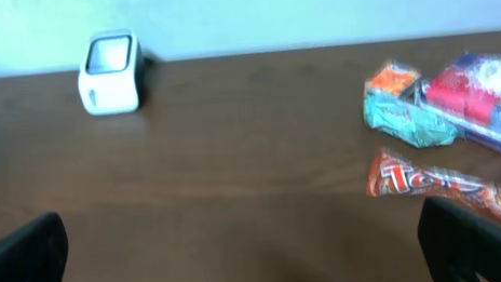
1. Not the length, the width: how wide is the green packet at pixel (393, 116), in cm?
About 4.3 cm, judging by the image.
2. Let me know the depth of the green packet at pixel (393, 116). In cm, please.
44.5 cm from the camera.
